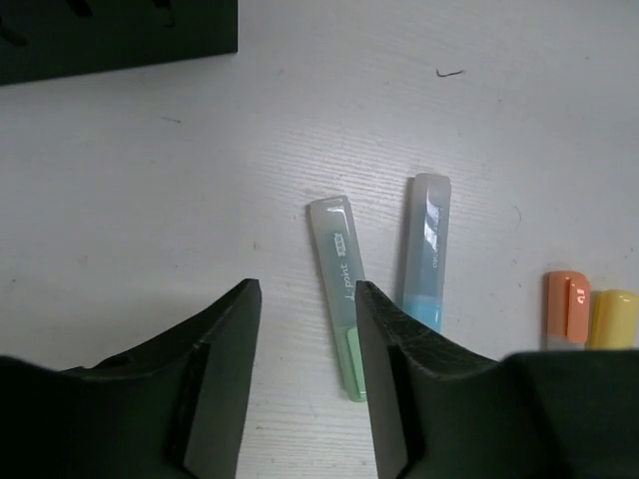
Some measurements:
Moving a pointer leftward across the image, is the green marker at (331, 215) reached after the light blue marker at (431, 189)? yes
Suppose the orange marker at (569, 286) gets bumped leftward in the photo. Does that move it toward the centre? yes
In the camera image, which one lacks the other on its left side: the light blue marker at (431, 189) or the orange marker at (569, 286)? the light blue marker
